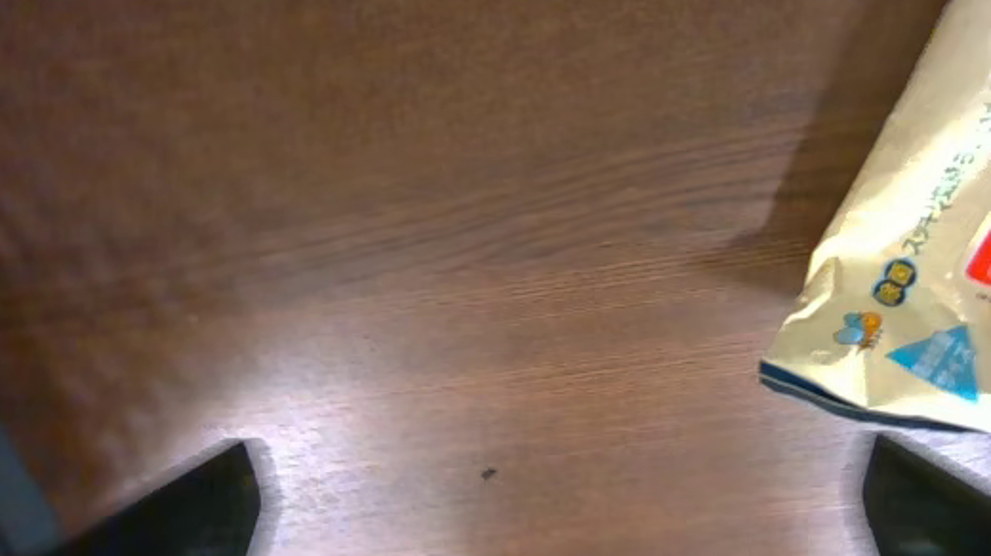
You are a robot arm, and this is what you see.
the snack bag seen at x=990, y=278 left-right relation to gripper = right
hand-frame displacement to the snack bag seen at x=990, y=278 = 15.5 cm to the right, 3.6 cm down, 12.6 cm forward
